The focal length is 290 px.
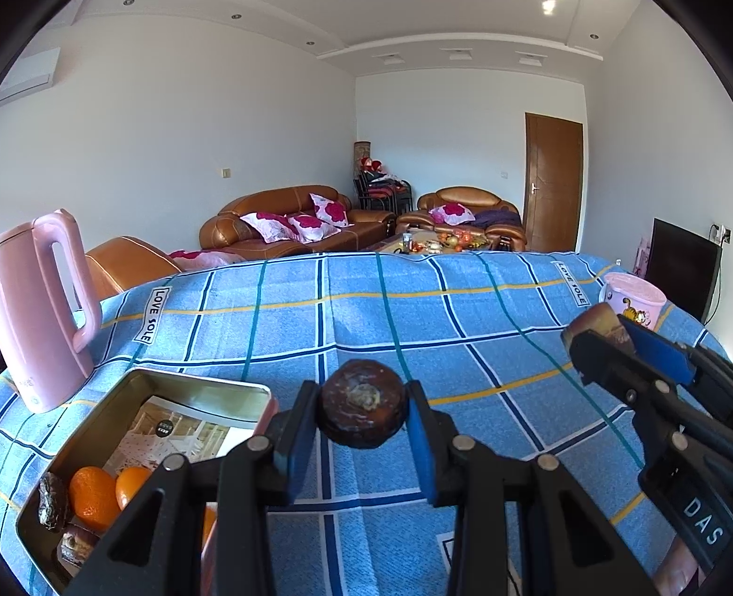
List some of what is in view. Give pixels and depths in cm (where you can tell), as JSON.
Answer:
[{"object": "pink kettle", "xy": [35, 314]}, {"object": "round dark brown fruit", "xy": [363, 403], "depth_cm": 10.0}, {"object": "open metal tin", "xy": [199, 382], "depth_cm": 18.1}]

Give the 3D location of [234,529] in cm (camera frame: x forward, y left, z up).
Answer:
(4.1, 2.8, -4.8)

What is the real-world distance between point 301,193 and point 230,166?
87.3 cm

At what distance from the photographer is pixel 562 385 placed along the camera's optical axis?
214 mm

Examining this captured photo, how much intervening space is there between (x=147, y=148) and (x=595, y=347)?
101.99 inches

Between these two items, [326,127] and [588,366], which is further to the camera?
[326,127]

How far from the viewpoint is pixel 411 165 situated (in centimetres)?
393.6

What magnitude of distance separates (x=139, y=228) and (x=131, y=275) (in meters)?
1.315

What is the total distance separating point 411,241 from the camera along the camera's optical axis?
1.796 m

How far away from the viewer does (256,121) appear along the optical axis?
2.432m

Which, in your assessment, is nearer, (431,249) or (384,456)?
(384,456)

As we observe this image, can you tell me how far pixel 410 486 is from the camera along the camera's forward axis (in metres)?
0.149

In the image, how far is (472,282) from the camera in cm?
36.8

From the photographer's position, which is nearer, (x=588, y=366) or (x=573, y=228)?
(x=588, y=366)

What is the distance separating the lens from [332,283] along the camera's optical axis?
0.351 m

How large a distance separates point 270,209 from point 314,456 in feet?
8.734

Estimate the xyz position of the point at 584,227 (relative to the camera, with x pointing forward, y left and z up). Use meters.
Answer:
(3.167, -3.129, 1.069)

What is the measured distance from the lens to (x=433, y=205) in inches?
140.68
